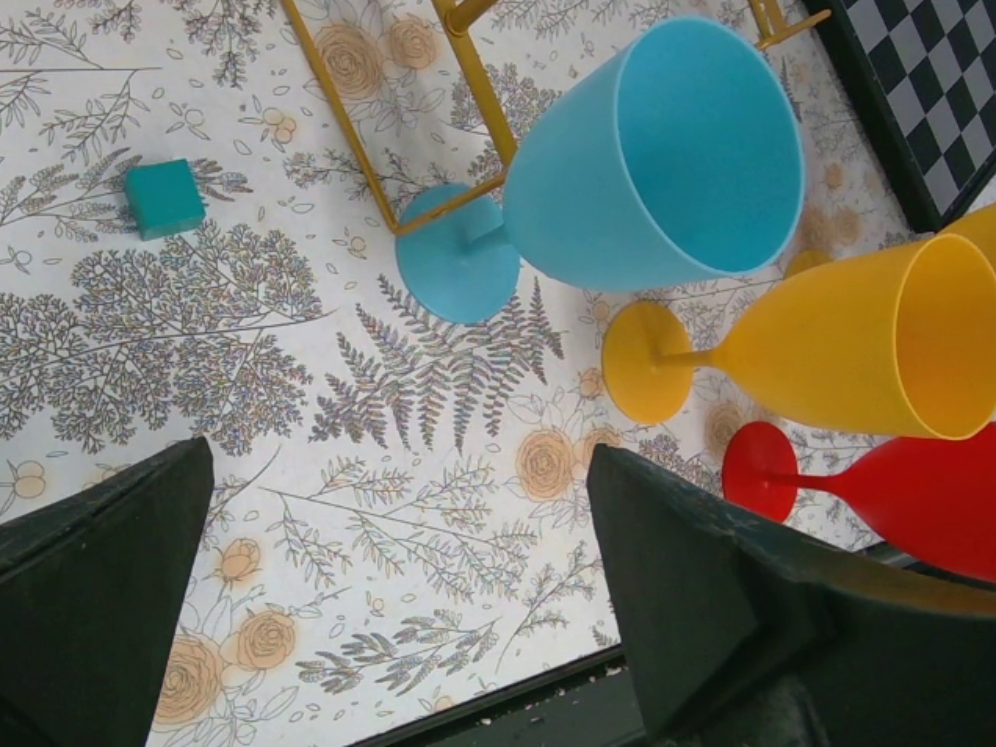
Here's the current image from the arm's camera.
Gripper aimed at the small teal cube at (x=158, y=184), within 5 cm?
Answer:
nope
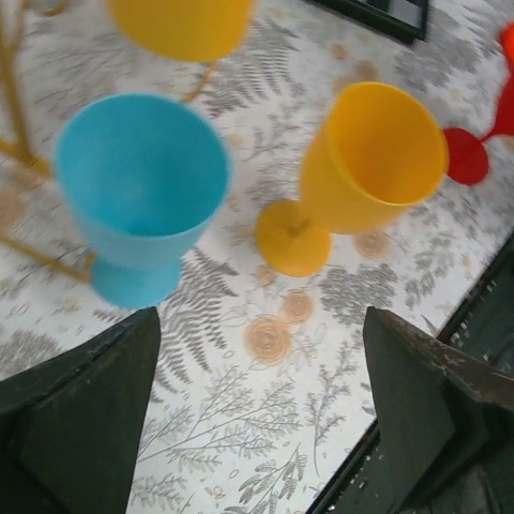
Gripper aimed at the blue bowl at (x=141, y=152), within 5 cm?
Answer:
nope
